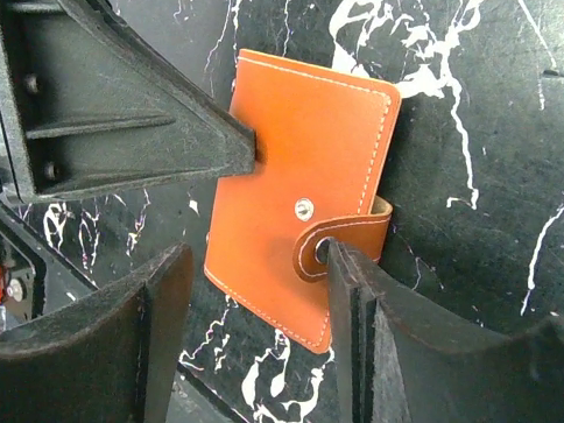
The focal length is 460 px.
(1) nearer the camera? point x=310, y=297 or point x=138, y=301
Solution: point x=138, y=301
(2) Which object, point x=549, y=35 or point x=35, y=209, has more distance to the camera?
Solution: point x=35, y=209
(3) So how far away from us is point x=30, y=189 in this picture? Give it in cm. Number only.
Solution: 15.0
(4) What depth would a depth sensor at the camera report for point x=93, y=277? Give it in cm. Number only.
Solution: 31.6
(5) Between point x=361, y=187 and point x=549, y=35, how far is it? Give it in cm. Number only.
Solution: 7.4
